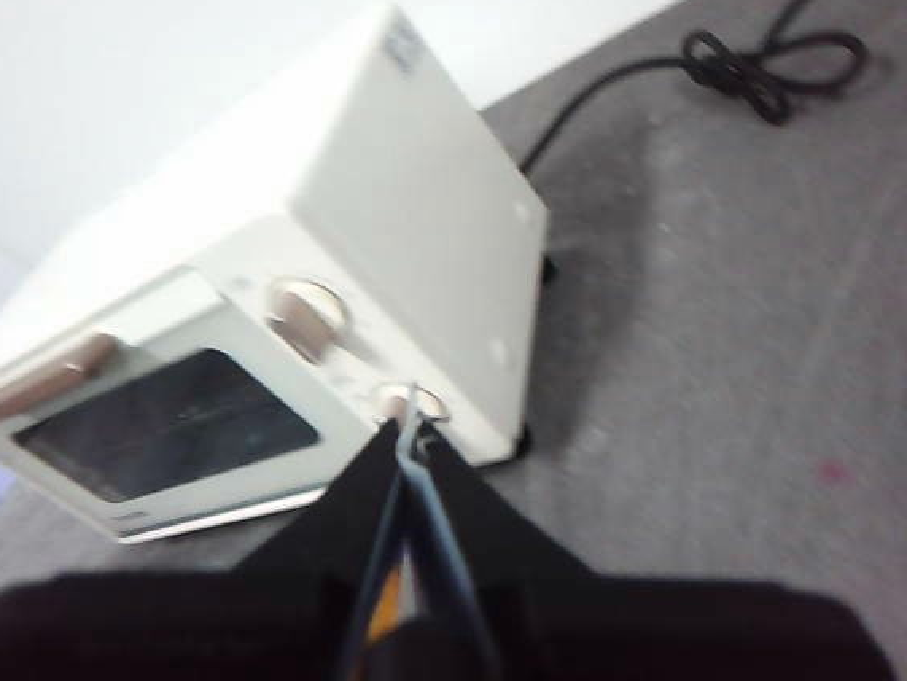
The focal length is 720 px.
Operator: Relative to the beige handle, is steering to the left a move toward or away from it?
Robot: toward
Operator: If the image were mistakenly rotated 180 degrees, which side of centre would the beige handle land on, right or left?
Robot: right
